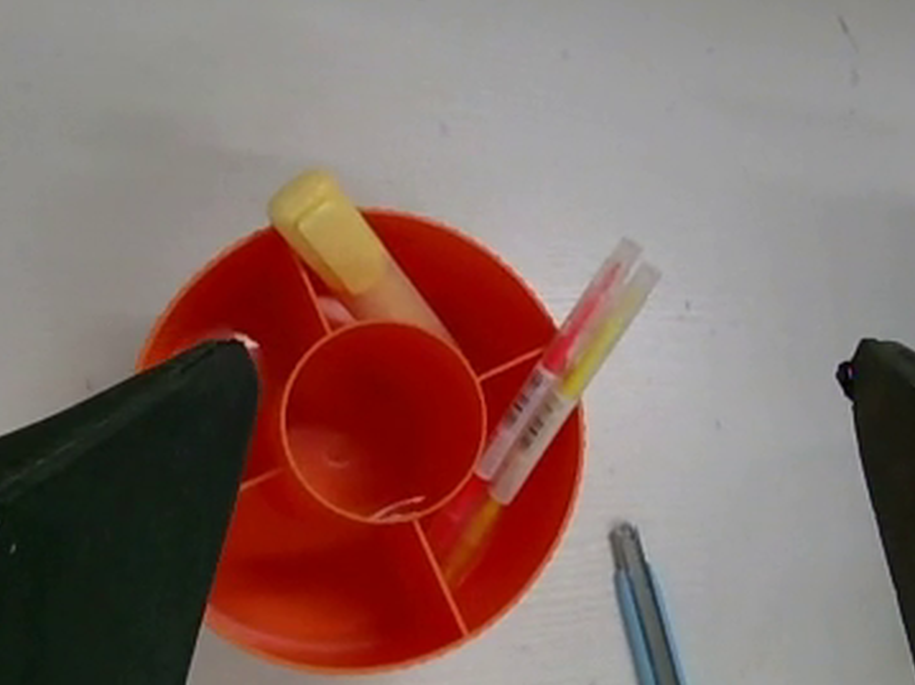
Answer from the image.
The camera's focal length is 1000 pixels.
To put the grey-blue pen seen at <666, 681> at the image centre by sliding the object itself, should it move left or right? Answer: Left.
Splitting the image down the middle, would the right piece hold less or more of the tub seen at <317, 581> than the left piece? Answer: Less.
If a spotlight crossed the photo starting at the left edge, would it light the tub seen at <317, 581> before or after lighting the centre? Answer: Before.
